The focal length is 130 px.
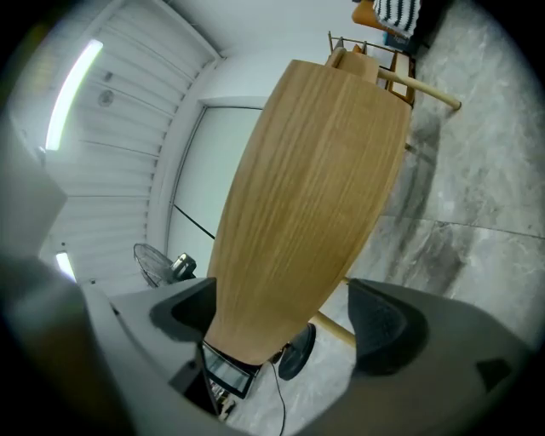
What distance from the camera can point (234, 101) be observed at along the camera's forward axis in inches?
50.60

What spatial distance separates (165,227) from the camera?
78.78 inches

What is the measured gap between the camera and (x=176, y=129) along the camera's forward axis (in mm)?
1486

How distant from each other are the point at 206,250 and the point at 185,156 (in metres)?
1.560

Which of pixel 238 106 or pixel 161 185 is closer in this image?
pixel 238 106

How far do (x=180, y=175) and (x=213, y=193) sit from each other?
89.6 cm

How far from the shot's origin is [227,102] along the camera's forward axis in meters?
1.334

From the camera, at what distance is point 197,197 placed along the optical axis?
1663 mm

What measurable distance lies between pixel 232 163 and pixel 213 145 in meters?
0.483

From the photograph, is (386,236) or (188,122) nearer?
(386,236)

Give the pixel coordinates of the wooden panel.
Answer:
(306, 187)

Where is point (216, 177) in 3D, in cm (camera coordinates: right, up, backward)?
(-76.9, 51.1, -152.1)

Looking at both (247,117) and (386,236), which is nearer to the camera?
(386,236)

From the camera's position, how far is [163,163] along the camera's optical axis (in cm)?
160.8

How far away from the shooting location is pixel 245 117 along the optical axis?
4.422ft

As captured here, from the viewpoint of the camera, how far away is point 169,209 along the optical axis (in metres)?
1.924

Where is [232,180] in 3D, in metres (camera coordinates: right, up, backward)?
(-0.530, 0.442, -1.445)

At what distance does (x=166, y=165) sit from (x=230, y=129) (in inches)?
47.61
